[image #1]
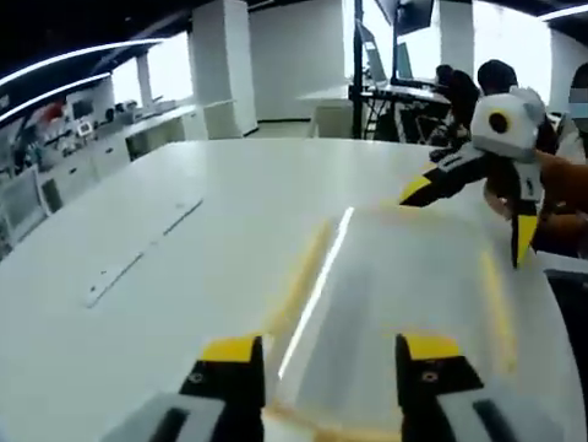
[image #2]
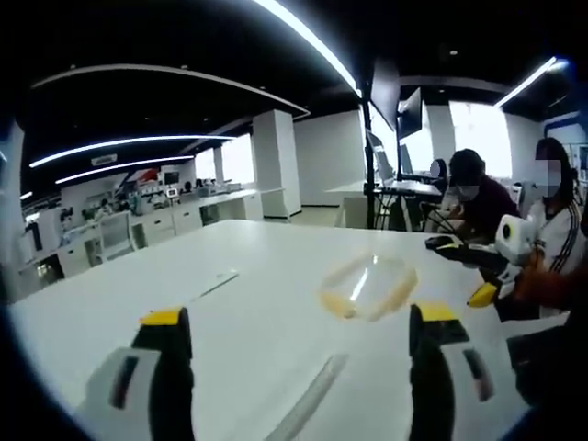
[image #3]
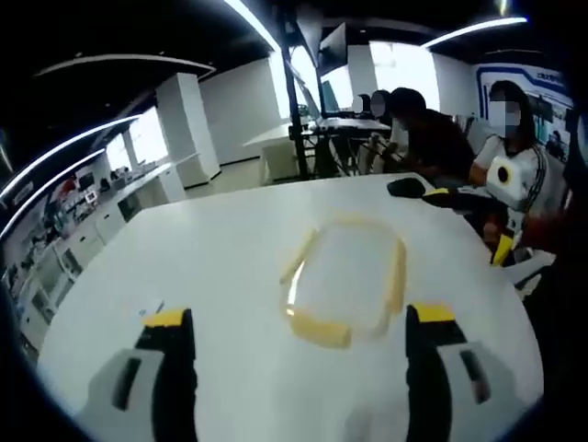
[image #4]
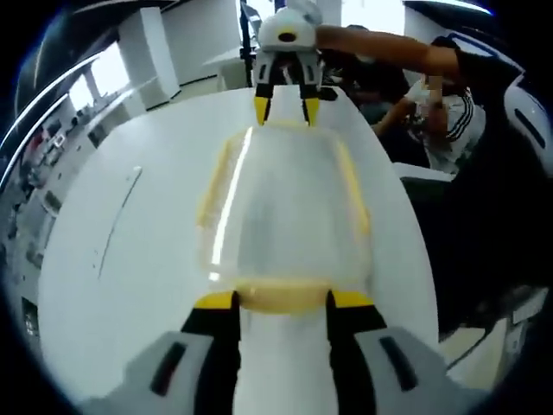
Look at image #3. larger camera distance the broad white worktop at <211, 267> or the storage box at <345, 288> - The broad white worktop.
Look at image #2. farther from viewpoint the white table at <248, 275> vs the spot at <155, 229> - The spot at <155, 229>.
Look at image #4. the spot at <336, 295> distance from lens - 94mm.
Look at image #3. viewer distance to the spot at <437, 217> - 310mm.
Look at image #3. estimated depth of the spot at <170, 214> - 595mm.
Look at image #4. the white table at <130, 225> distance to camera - 259mm.
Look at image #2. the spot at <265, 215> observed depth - 4494mm.
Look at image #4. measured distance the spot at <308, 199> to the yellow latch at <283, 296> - 163mm.
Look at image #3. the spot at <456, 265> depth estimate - 211mm.
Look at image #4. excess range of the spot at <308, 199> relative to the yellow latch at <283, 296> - 142mm.
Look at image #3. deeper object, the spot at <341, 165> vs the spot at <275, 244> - The spot at <341, 165>.
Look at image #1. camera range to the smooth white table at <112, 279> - 303mm.
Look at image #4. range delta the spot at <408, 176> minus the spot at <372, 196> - 128mm.
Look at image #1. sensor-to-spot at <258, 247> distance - 337mm.
